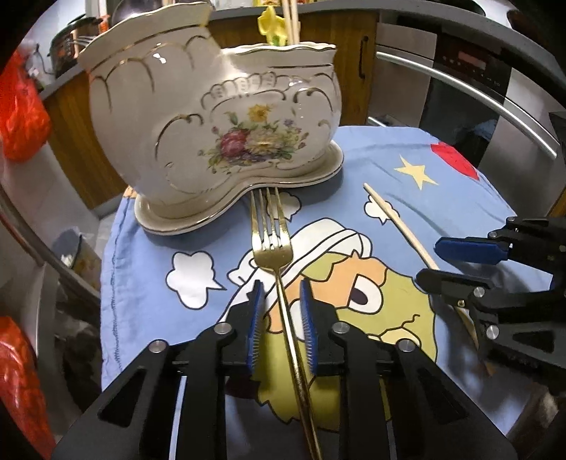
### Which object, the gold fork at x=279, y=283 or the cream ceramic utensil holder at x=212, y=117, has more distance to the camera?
I'd go with the gold fork.

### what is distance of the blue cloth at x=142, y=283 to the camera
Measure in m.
The blue cloth at x=142, y=283 sits about 0.13 m away.

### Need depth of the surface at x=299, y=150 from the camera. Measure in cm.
It's about 14 cm away.

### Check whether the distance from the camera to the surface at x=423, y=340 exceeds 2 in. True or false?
true

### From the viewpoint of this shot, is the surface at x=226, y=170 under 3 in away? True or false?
false

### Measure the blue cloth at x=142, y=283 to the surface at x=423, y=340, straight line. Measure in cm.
Looks like 19 cm.

